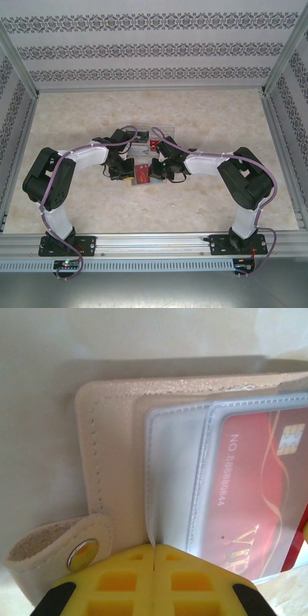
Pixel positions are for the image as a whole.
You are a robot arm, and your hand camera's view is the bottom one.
### For this image, is the camera closer to the pale counter near (14, 405) or not, when compared with the red card near (259, 487)?
Yes

### For this image, is the camera closer to pixel (286, 444) or not, when compared with pixel (34, 424)?
No

### Straight-line distance, the red card near (259, 487) to the card holder near (110, 450)? A rough figure will do. Reply in plain English.
That's roughly 57 millimeters.

### distance from camera to the card holder near (110, 450)? A rough figure will do. Reply in plain English.
Looks like 68 millimeters.

### i need the depth for pixel (169, 380)
A rough figure will do. Reply in plain English.
Roughly 66 millimeters from the viewpoint.

### From this vantage point, how far off is pixel (298, 362)? A rough figure will do. Reply in plain English.
Approximately 81 millimeters.

### Quick one: depth of pixel (1, 542)? A rough figure will do. Reply in plain English.
Around 72 millimeters.

